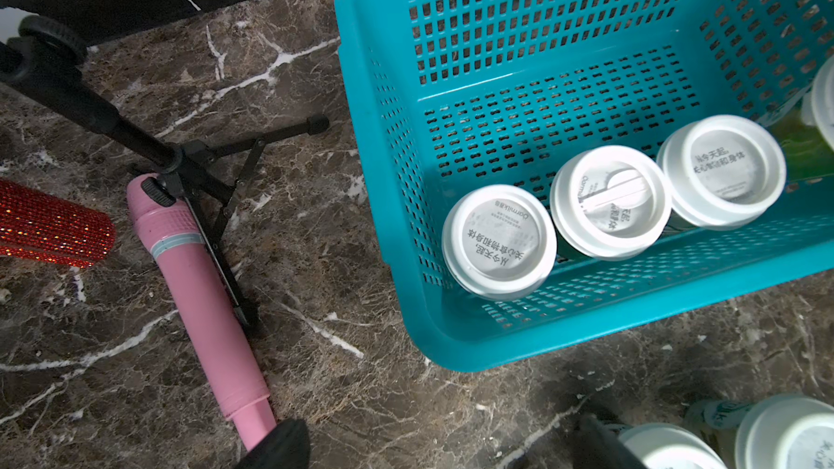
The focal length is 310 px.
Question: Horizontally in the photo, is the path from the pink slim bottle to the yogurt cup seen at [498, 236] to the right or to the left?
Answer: right

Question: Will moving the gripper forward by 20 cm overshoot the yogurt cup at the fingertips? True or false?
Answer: true

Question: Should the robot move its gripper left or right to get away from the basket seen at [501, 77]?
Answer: left

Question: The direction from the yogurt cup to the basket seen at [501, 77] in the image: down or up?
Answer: up

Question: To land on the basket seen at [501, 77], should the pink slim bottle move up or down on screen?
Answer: up

